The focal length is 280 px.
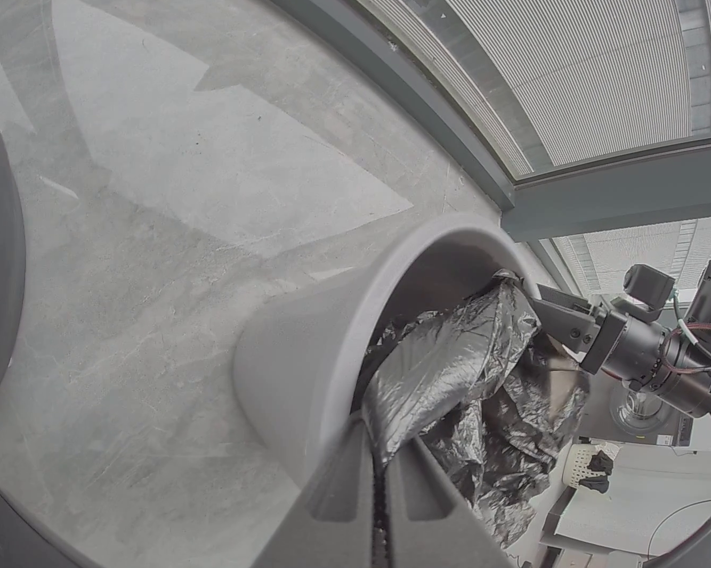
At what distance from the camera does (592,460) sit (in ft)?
4.13

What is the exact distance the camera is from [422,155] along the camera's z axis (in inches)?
19.54

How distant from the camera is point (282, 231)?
32.1 centimetres

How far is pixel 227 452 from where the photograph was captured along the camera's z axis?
10.57 inches

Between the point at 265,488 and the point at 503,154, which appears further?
the point at 503,154

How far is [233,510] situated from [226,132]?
44.3 cm

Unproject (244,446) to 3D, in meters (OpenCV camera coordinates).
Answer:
(-0.128, 0.186, 0.280)

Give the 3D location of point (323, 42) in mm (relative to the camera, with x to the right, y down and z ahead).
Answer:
(-59, -395, 358)

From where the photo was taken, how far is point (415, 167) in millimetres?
480

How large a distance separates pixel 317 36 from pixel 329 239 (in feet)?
1.13

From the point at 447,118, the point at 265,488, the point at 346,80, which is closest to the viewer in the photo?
the point at 265,488

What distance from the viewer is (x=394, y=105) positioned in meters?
0.46

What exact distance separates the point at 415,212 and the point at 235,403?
1.312 feet

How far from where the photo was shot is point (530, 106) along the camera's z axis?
0.45 metres

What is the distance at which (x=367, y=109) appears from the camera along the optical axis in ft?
1.35

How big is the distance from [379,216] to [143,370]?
14.25 inches

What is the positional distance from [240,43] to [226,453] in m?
0.51

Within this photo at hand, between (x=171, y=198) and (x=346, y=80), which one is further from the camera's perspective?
(x=346, y=80)

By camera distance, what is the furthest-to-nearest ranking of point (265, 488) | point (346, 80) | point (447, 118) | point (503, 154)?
point (503, 154)
point (447, 118)
point (346, 80)
point (265, 488)

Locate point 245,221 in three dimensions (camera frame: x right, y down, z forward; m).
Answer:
(-0.123, -0.068, 0.294)

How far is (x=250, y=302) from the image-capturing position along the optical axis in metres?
0.30

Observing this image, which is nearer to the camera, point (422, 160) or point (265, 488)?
point (265, 488)
